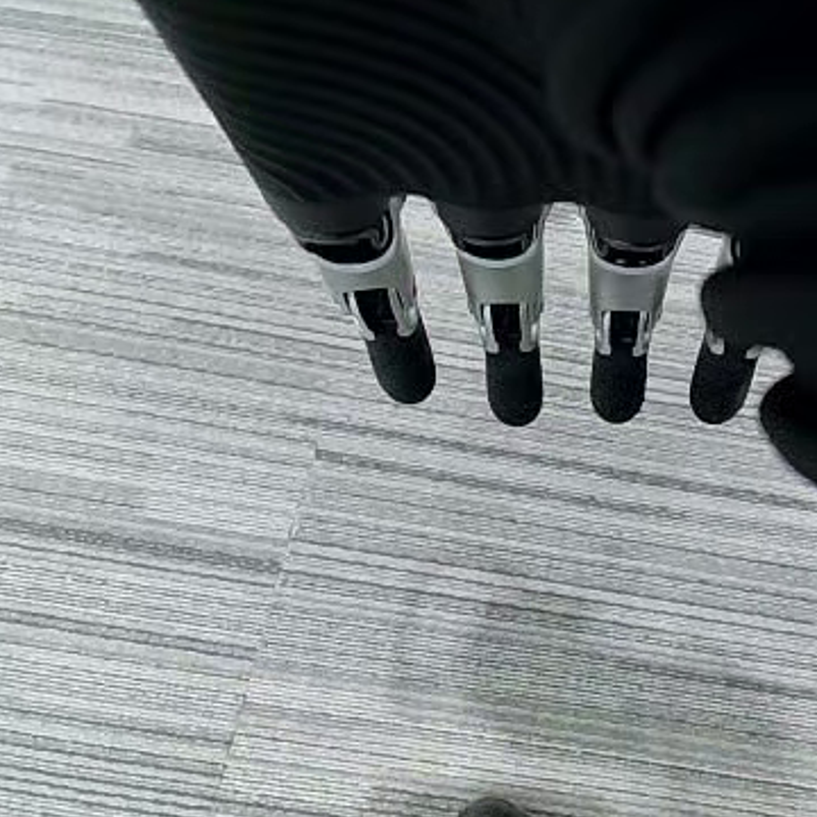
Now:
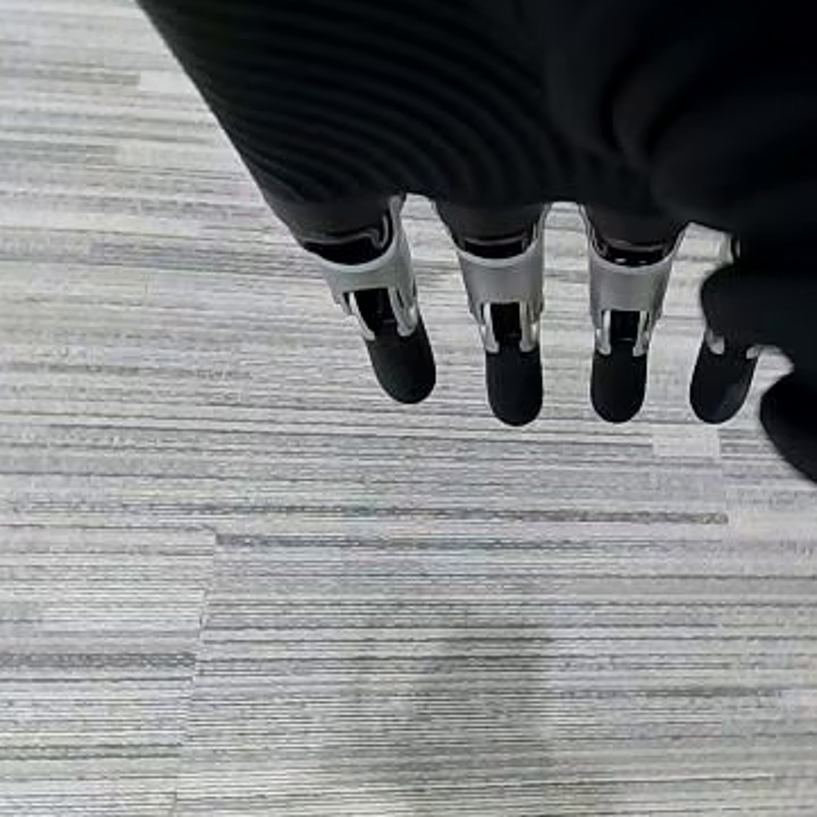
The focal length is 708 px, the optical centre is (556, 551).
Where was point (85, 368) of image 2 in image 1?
[212, 266]
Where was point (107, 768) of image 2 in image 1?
[185, 660]
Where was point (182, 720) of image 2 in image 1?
[261, 626]
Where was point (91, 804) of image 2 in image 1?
[166, 692]
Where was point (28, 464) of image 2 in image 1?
[149, 353]
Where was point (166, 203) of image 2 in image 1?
hidden
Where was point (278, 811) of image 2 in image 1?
[339, 731]
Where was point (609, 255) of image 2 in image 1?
on the gripper
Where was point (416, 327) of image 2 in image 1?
on the gripper
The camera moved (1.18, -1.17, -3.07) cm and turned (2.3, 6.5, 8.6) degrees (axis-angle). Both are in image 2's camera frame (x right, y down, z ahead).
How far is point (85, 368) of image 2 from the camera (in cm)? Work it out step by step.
Same point in image 1: (212, 266)
Lens distortion: small
Corrected for the turn = (212, 266) rotated by (-2.3, -6.5, -8.6) degrees = (73, 344)
Shift in y = 344 - 368 = -24 px
Pixels from centre = 344 - 551 = -207 px
Depth = (focal length * move down - pixels from centre * move ahead) / shift = (708 * (-1.17) - (-207) * (-3.07)) / (-24) = (-828.36 - 635.49) / (-24) = -1463.85 / (-24) = 61.0 cm
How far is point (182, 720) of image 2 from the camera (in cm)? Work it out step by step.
Same point in image 1: (261, 626)
Lens distortion: small
Corrected for the turn = (261, 626) rotated by (-2.3, -6.5, -8.6) degrees = (178, 712)
Shift in y = 712 - 720 = -8 px, too small to triangulate
Depth by eye ~ 51.8 cm
